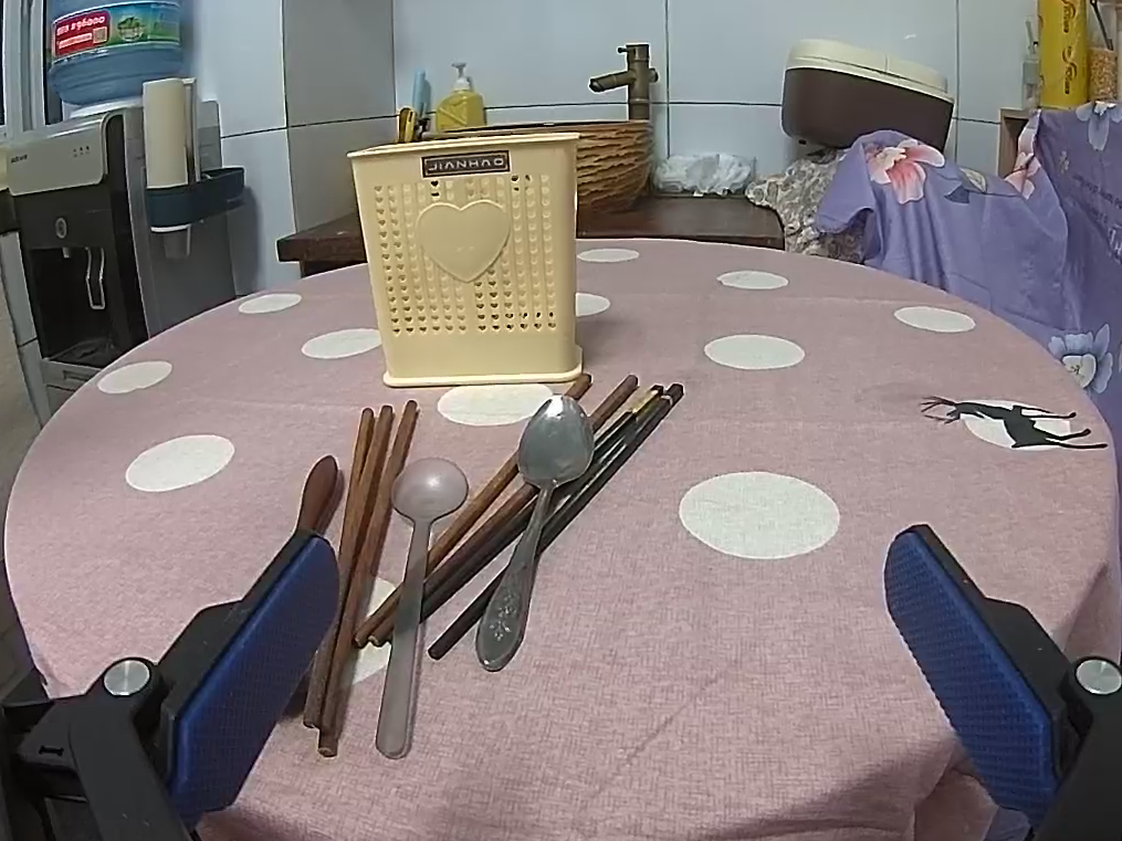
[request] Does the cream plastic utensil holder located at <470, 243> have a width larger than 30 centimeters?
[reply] No.
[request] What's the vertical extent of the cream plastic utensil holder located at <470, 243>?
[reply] 14.6 centimeters.
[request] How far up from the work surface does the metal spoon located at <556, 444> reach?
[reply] 3.1 centimeters.
